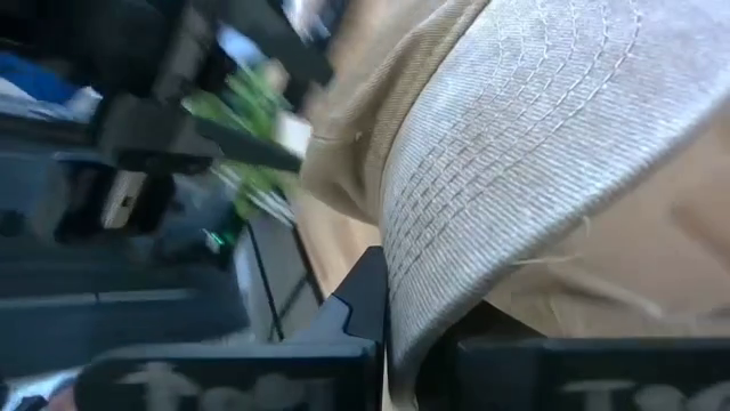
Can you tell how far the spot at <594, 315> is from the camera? around 22.6 cm
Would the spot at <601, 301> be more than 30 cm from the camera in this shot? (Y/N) N
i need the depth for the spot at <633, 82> around 6.5 cm
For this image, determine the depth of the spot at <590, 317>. around 22.8 cm
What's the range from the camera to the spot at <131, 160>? around 15.3 cm
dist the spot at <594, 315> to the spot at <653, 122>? around 20.7 cm
